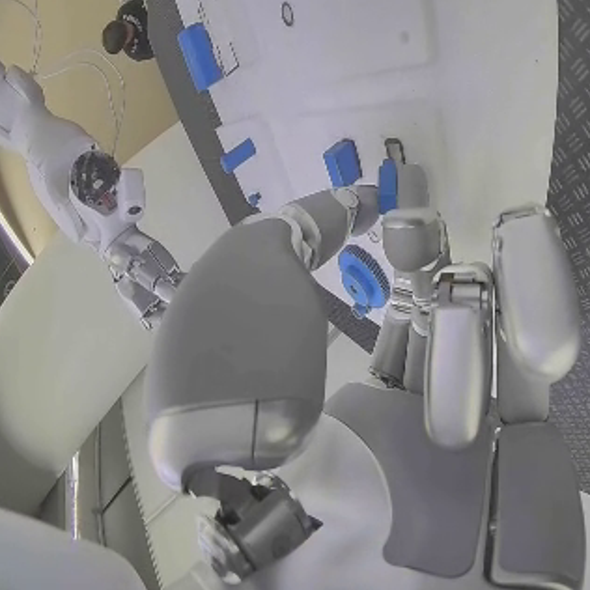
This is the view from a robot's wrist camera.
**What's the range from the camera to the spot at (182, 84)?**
43.5 centimeters or so.

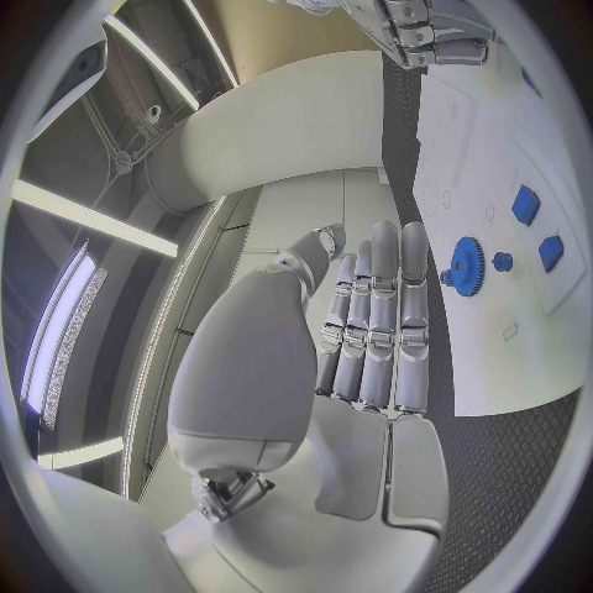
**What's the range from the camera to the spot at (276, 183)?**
153.3 centimeters or so.

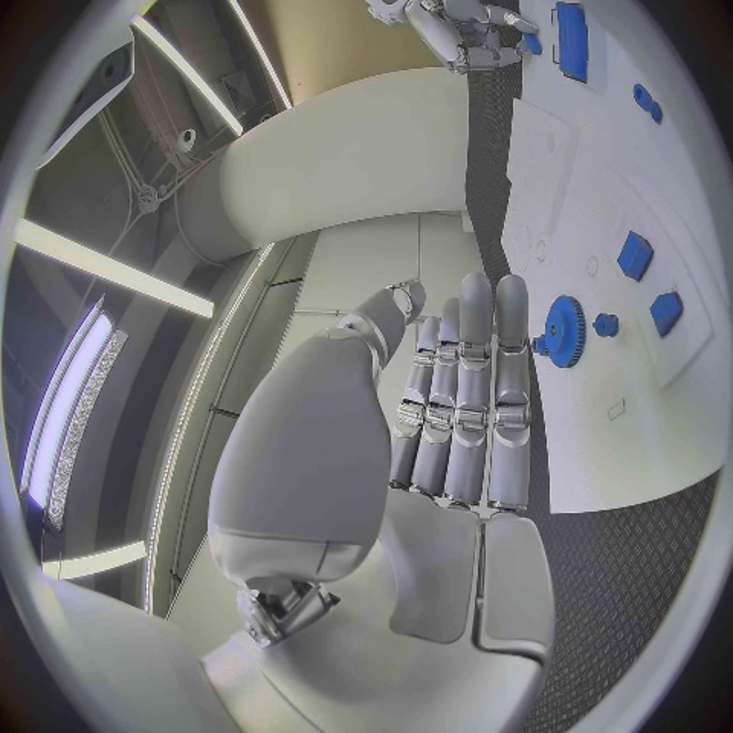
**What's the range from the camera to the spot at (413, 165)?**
96.4 centimeters or so.

